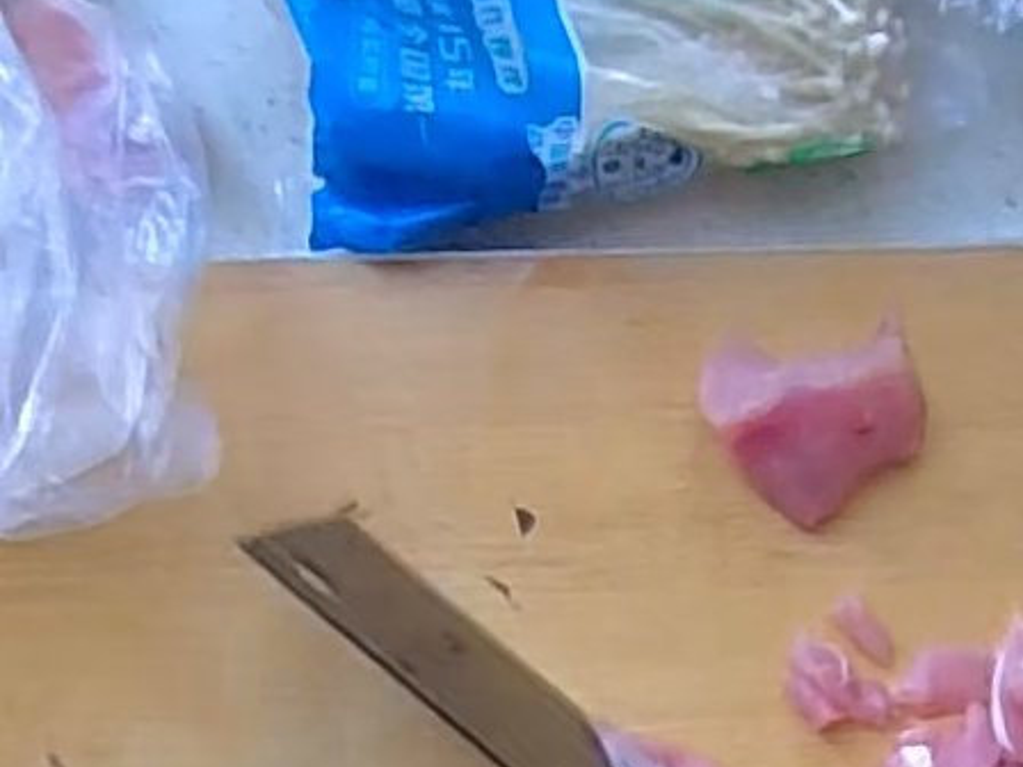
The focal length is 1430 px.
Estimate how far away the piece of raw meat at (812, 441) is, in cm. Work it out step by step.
Edge pixels: (699, 406), (926, 406)
True size ≈ 6.1 cm
Size in the image = 926 − 699 = 227 px
Distance from the camera = focal length × true size ÷ size in the image = 1430 × 6.1 ÷ 227 = 38.4 cm
